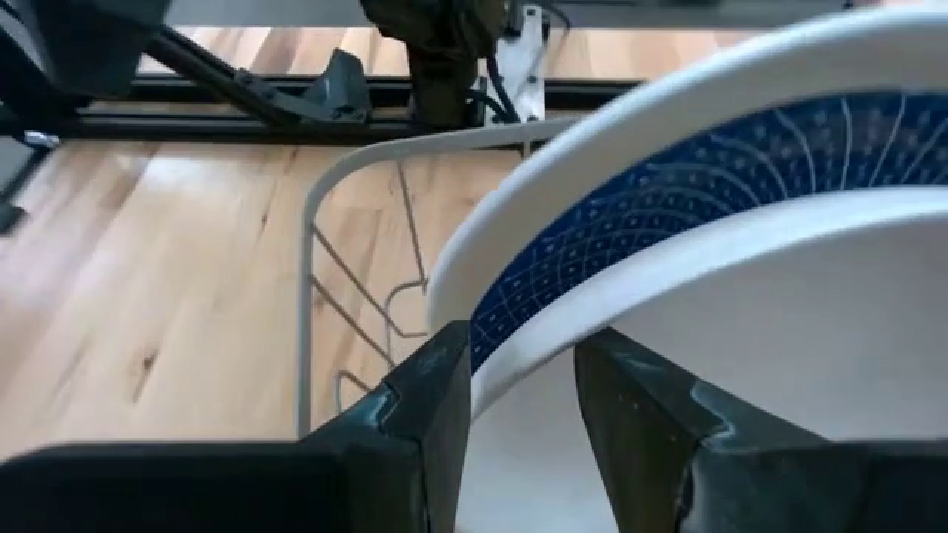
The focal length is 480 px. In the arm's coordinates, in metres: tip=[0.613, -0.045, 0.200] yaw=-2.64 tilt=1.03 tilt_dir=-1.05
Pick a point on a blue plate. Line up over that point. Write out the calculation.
Blue plate: at (667, 193)
Where the gripper would land: (520, 346)
Error right in the image ≈ 0.041 m
Error up in the image ≈ 0.039 m
Image right, in the arm's axes = (cos(yaw), sin(yaw)) = (cos(-2.64), sin(-2.64)) = (-0.877, -0.481)
Image up, in the arm's axes = (-sin(yaw), cos(yaw)) = (0.481, -0.877)
Move = error right * image right + error up * image up = 0.041 * (-0.877, -0.481) + 0.039 * (0.481, -0.877) = (-0.017, -0.054) m
New position = tip + move = (0.613, -0.045) + (-0.017, -0.054) = (0.596, -0.099) m
Distance to move = sqrt((-0.017)^2 + (-0.054)^2) = 0.057 m
Lined up to begin with (within 0.02 m)? 0.057 >= 0.02, so no
